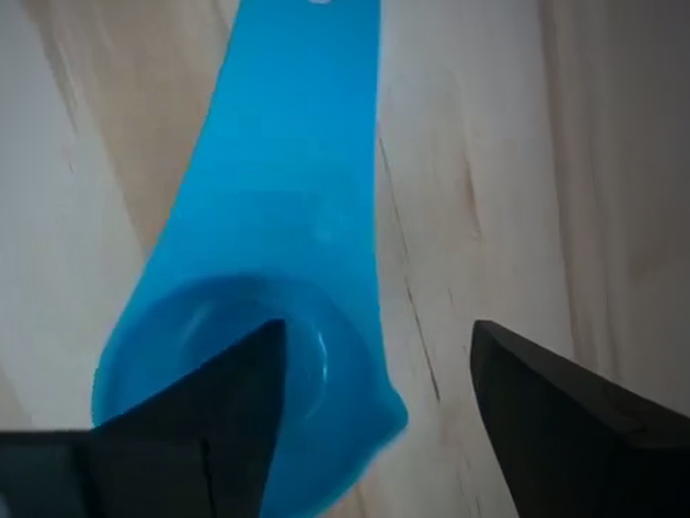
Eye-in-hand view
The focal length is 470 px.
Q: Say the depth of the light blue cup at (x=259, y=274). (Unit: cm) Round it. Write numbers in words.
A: ten centimetres
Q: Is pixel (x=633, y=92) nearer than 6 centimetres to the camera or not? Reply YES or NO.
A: NO
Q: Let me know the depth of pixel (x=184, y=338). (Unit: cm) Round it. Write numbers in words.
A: ten centimetres
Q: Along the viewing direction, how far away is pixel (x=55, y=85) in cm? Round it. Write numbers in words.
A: ten centimetres
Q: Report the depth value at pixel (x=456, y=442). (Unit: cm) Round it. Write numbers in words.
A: fifteen centimetres
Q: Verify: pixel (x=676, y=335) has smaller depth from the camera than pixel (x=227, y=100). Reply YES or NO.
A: NO
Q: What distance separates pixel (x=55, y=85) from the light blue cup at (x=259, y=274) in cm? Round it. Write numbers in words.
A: six centimetres
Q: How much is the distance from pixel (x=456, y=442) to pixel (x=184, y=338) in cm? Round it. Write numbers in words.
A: ten centimetres
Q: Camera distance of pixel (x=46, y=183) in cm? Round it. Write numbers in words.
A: eleven centimetres
